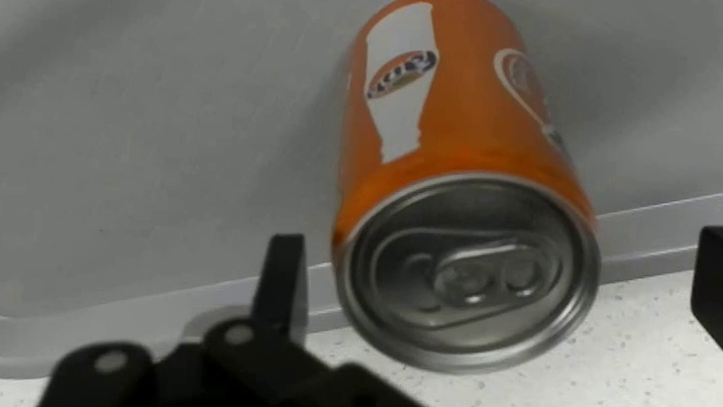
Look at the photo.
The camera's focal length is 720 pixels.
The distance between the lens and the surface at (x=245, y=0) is 0.22 metres.
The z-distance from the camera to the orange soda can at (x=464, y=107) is 0.15 metres.
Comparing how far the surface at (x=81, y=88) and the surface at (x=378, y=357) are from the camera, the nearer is the surface at (x=81, y=88).
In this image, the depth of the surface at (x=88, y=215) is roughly 0.27 metres.
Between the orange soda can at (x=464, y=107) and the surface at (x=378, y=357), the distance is 0.18 metres.
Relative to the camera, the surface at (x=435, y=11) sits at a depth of 0.20 metres.
